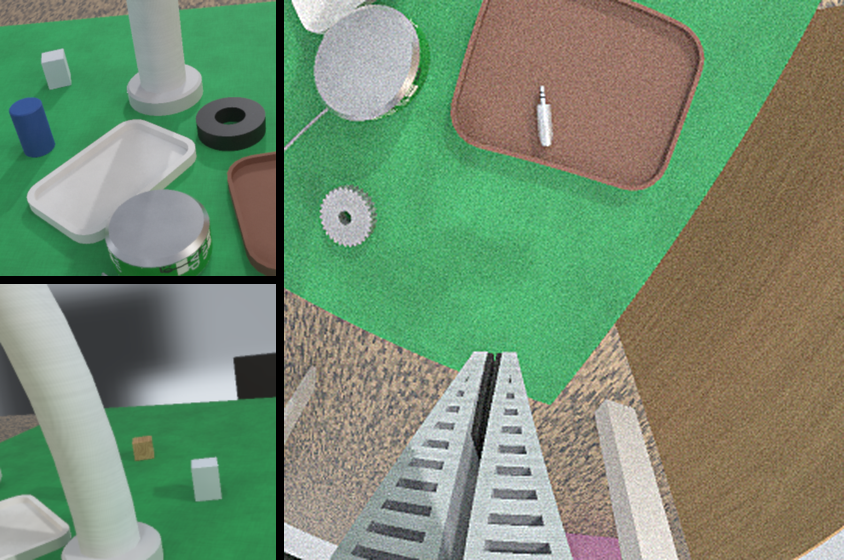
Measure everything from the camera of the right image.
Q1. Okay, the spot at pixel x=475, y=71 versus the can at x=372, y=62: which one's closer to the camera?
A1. The can at x=372, y=62, it seems.

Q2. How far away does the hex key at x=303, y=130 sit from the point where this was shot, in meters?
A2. 0.220 meters from the camera.

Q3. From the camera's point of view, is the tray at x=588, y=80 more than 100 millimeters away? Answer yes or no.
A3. yes

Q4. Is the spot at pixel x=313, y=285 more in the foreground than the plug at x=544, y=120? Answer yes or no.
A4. no

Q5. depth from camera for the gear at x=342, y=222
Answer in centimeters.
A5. Its depth is about 25.4 centimeters.

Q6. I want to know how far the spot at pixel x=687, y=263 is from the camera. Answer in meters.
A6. 0.551 meters from the camera.

